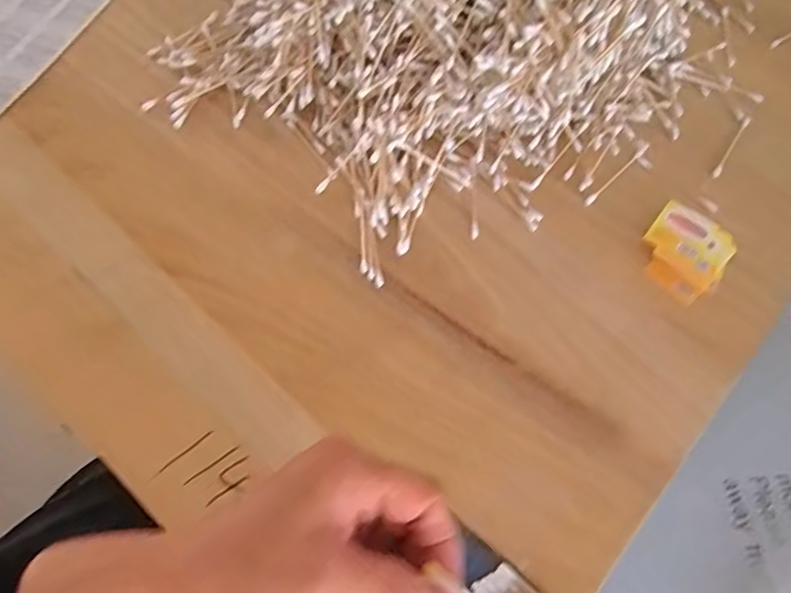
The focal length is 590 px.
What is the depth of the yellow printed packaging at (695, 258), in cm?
42.6
